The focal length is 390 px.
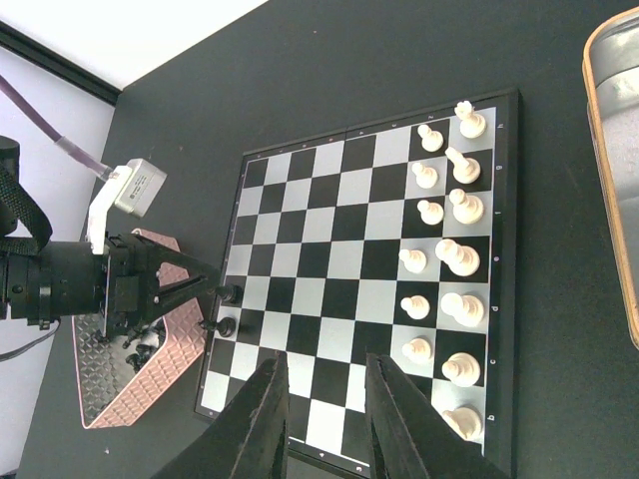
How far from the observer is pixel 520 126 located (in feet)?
0.902

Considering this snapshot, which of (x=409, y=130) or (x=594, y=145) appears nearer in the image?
(x=594, y=145)

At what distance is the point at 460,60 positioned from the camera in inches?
12.59

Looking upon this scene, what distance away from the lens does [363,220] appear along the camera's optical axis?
0.316 metres

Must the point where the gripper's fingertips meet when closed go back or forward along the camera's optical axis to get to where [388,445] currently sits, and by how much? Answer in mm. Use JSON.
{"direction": "back", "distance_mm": 26}

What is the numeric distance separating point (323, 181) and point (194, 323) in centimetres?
20.4

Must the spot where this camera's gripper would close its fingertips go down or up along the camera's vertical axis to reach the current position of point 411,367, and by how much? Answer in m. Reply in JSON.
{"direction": "down", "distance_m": 0.051}

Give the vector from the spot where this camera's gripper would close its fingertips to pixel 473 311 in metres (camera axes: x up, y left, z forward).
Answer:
(-0.010, -0.094, 0.142)

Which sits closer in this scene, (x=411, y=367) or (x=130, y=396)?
(x=411, y=367)

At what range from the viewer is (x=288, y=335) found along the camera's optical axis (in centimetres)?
33.0

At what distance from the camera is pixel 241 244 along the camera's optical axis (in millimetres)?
399

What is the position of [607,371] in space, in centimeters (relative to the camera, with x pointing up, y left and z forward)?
(-7.1, -15.9, 21.0)

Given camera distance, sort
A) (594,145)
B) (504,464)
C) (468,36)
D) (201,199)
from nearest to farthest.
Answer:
1. (504,464)
2. (594,145)
3. (468,36)
4. (201,199)

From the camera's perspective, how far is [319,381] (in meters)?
0.300

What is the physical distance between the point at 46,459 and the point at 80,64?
697mm

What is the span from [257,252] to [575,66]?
0.293m

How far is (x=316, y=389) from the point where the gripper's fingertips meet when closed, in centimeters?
22.0

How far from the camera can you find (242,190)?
422 mm

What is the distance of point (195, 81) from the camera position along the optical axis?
0.596 m

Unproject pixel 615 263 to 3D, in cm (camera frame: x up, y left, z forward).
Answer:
(-1.3, -17.1, 22.0)

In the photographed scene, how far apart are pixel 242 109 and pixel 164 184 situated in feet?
0.546

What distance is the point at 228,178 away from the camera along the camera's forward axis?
1.544ft

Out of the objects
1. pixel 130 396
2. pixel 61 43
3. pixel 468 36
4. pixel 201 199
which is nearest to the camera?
pixel 468 36

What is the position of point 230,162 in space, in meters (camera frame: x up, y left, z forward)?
(0.096, 0.104, 0.479)

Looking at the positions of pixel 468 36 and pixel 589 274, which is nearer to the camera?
pixel 589 274

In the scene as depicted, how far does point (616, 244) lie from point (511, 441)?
120 millimetres

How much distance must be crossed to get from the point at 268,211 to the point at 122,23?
50.5cm
